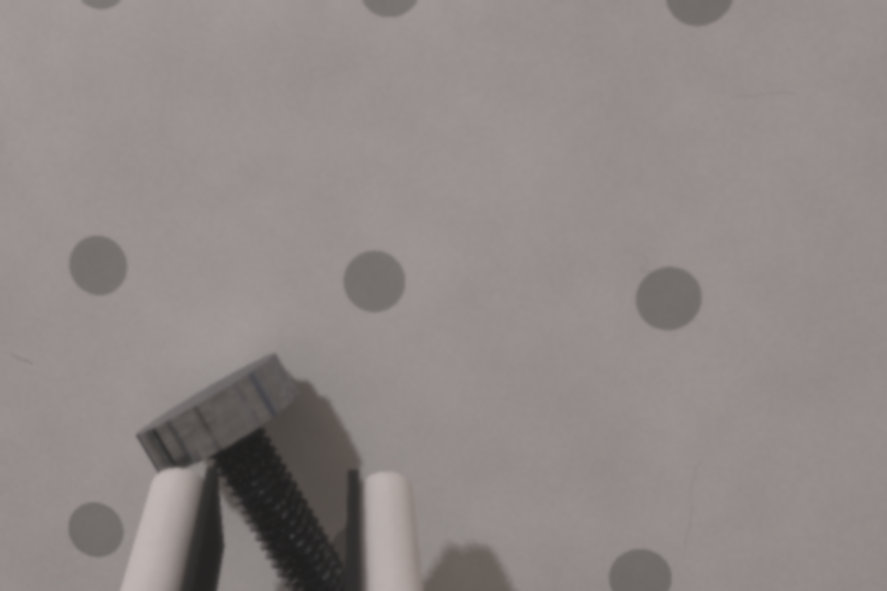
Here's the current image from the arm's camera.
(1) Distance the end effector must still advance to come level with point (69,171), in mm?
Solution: Close to 43 millimeters.
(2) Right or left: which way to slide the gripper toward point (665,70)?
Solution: Looks like right.
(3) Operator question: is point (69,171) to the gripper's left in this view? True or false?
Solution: True
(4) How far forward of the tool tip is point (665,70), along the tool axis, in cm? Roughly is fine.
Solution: Point (665,70) is 4 centimeters ahead.
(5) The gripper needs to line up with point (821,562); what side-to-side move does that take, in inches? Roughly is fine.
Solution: About 3 inches right.
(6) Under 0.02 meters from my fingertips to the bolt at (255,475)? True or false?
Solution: True
